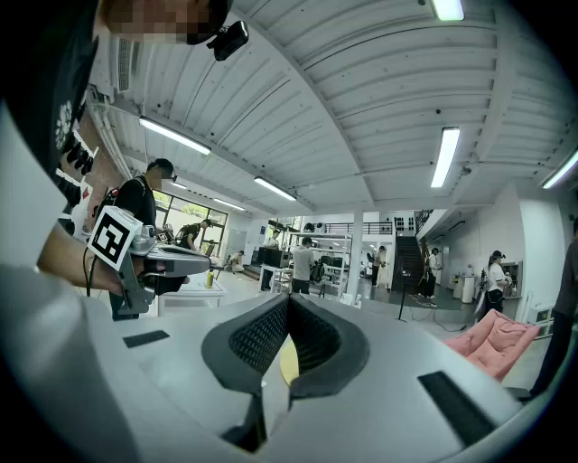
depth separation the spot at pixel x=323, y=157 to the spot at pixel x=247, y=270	3.18 m.
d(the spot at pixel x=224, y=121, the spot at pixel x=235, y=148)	0.65 m.
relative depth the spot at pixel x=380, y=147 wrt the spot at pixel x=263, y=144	-0.47 m.
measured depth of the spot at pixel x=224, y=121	1.69 m.
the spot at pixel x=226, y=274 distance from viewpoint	4.64 m.
